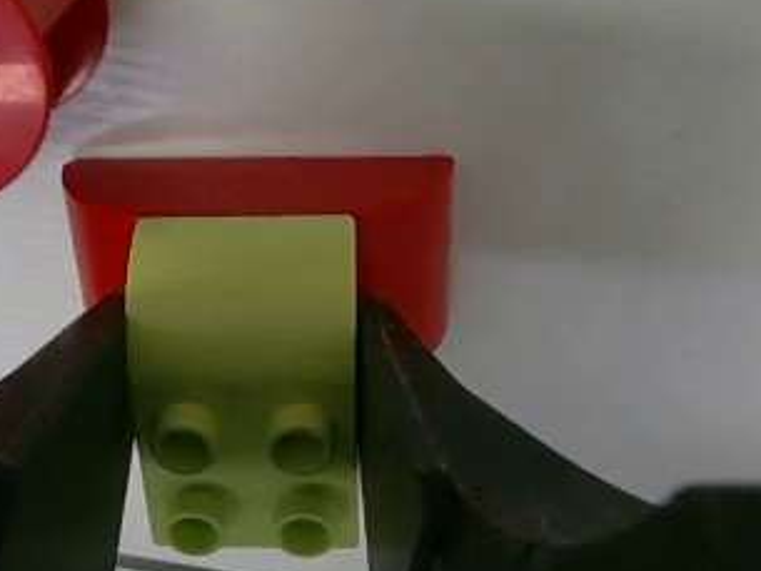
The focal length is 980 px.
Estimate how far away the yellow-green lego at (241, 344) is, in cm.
14.6
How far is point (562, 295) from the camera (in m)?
0.167
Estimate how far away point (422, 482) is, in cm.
7.9
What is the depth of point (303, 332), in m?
0.133
